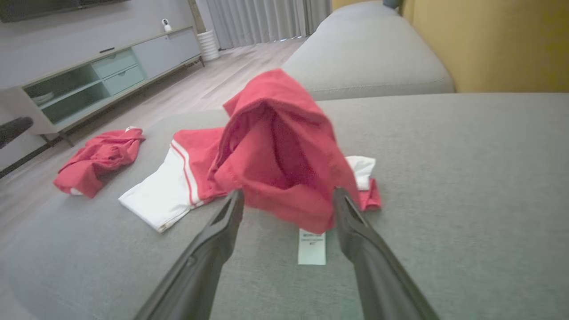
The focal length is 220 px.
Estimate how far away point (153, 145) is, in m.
0.46
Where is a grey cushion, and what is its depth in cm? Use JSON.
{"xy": [469, 150], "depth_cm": 25.4}
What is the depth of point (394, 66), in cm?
59.6
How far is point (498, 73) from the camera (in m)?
0.45
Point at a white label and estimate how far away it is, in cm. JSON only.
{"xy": [311, 240], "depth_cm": 21.4}
